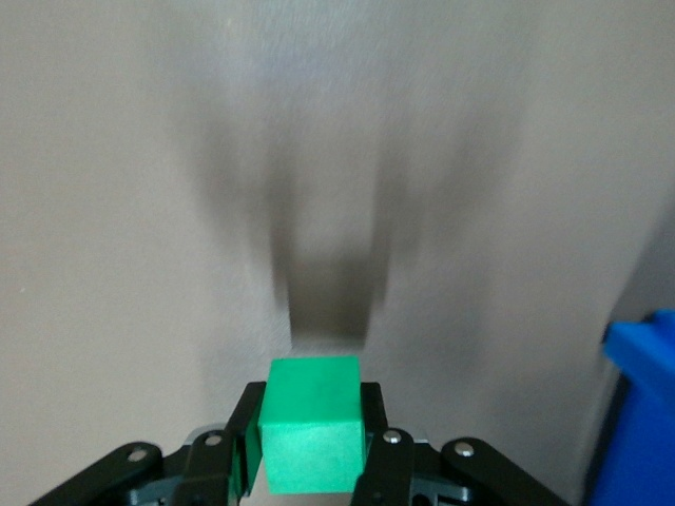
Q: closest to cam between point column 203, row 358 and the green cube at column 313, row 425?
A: the green cube at column 313, row 425
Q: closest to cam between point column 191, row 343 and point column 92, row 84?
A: point column 92, row 84
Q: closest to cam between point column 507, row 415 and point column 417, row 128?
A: point column 417, row 128
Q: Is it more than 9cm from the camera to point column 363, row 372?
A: yes
